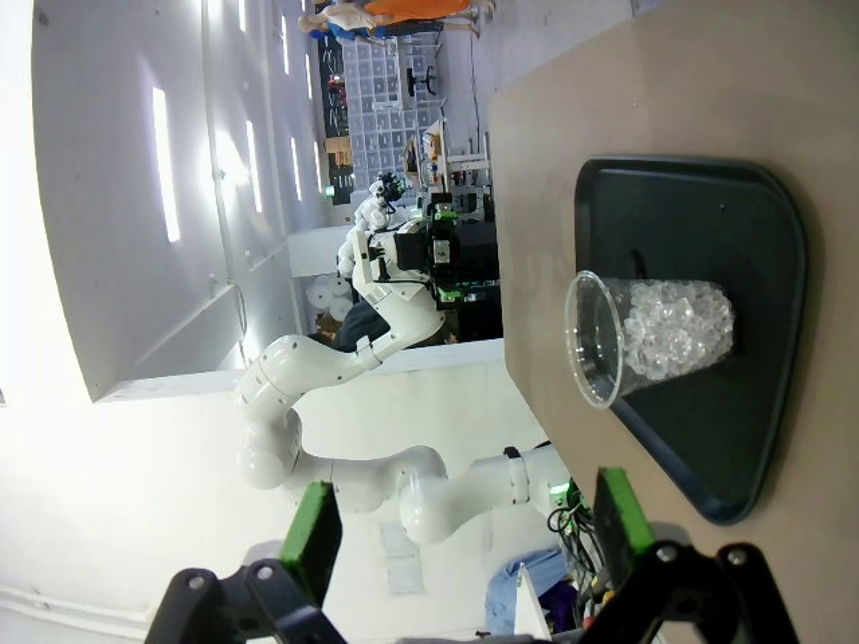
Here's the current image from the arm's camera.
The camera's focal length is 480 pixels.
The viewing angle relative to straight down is 86 deg.
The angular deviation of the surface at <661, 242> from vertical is 89 deg.
